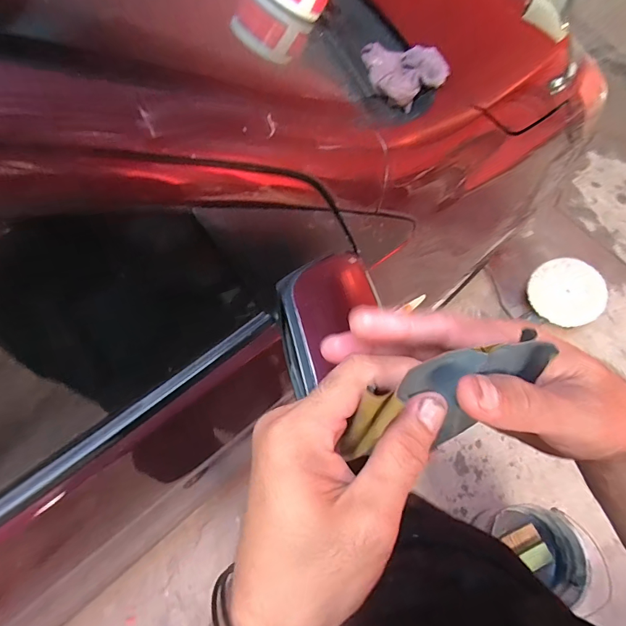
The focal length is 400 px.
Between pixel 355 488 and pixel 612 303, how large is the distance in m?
1.860

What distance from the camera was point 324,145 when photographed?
1.307 feet

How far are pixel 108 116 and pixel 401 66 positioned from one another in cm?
49.1

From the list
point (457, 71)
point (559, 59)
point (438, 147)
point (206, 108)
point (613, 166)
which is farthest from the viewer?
point (613, 166)

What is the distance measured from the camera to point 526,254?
159.8 cm

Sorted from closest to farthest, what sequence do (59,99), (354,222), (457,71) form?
(59,99) < (354,222) < (457,71)

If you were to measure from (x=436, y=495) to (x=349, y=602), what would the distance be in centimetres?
134.9

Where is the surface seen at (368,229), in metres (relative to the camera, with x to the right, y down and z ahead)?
(0.072, -0.107, 0.519)

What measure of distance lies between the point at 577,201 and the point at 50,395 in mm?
2196

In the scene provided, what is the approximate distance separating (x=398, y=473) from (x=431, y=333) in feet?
0.236

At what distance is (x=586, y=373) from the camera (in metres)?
0.208

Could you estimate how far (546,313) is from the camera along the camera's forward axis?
4.779 feet

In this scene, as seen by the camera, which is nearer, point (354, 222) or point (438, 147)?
point (354, 222)

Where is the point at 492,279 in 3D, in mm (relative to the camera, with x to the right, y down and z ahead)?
(716, -131, 1610)

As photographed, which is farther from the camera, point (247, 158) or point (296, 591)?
point (247, 158)

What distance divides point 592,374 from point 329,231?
0.306m

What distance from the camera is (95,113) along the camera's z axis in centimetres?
25.3

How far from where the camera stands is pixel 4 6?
55.2cm

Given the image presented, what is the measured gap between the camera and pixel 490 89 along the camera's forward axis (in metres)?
1.127

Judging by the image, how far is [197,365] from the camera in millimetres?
470

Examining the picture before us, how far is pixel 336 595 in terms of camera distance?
173mm

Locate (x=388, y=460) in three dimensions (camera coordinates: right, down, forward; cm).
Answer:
(3.5, 6.9, 18.9)

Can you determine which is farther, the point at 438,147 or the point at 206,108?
the point at 438,147
